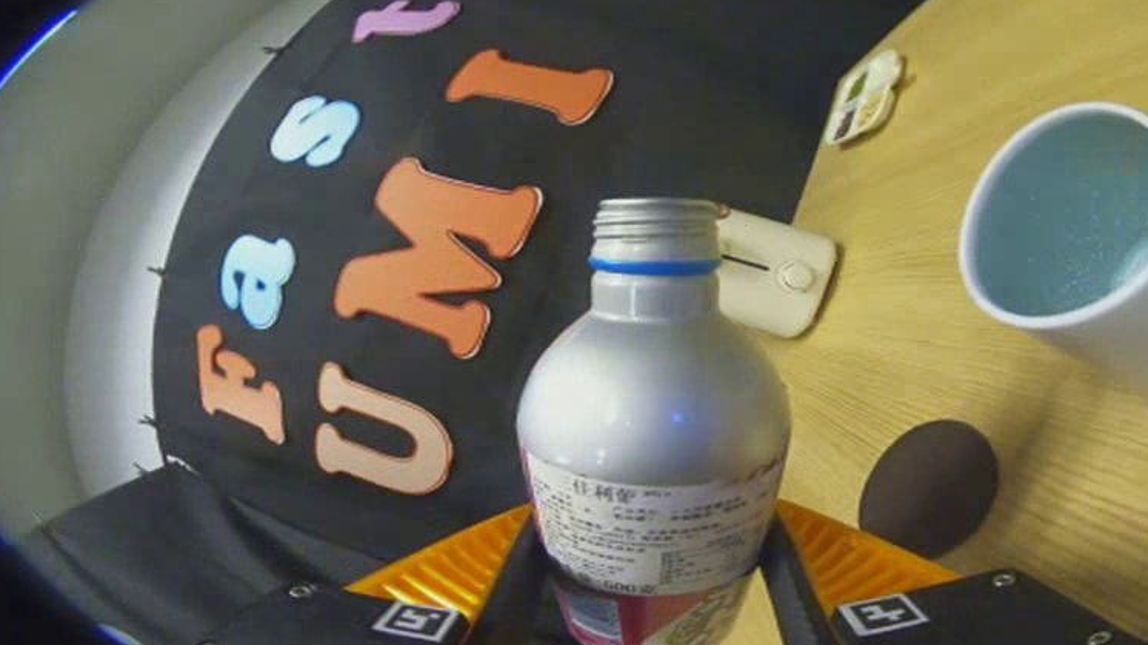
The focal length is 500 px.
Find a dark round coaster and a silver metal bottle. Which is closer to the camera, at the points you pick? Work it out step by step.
Dark round coaster: at (928, 487), depth ≈ 23.1 cm
Silver metal bottle: at (653, 404), depth ≈ 9.7 cm
Depths: 9.7 < 23.1
Answer: silver metal bottle
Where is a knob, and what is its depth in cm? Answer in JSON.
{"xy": [794, 277], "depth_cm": 44.9}
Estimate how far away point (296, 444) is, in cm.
84.4
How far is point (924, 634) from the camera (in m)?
0.060
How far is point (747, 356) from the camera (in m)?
0.108
